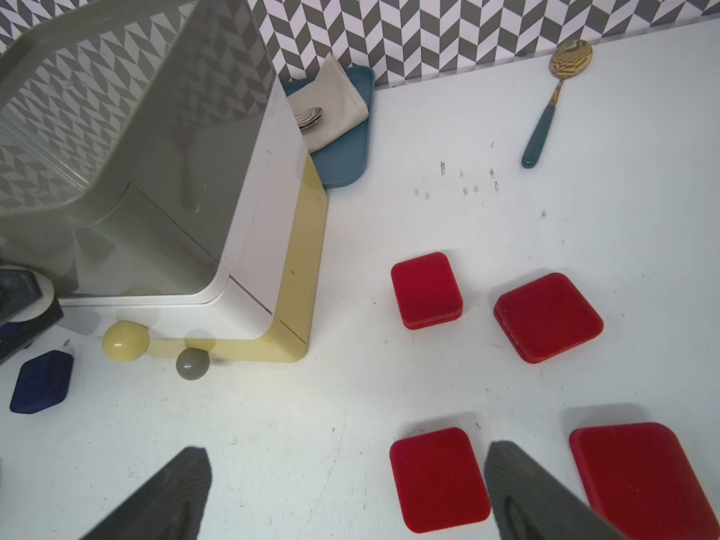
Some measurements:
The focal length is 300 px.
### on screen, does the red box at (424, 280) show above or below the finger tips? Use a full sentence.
In the picture, the red box at (424, 280) is above the finger tips.

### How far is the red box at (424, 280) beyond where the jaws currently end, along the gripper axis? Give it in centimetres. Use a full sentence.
Looking down the gripper's axis, the fingertips are behind the red box at (424, 280) by 18.6 centimetres.

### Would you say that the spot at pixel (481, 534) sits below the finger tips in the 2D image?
Yes.

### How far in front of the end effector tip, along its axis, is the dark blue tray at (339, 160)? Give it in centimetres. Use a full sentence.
Projected onto the approach axis, the distance from the fingertips to the dark blue tray at (339, 160) comes to 35.9 centimetres.

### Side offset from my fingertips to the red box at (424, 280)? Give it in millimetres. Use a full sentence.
Measured sideways from the fingers, the position of the red box at (424, 280) is 86 millimetres to the right.

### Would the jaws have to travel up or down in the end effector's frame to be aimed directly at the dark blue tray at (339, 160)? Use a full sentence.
For pointing at the dark blue tray at (339, 160), the required vertical shift in the end effector's frame is up.

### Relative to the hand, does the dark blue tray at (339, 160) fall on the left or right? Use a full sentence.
Aligning the TCP with the dark blue tray at (339, 160) requires a shift to the right.

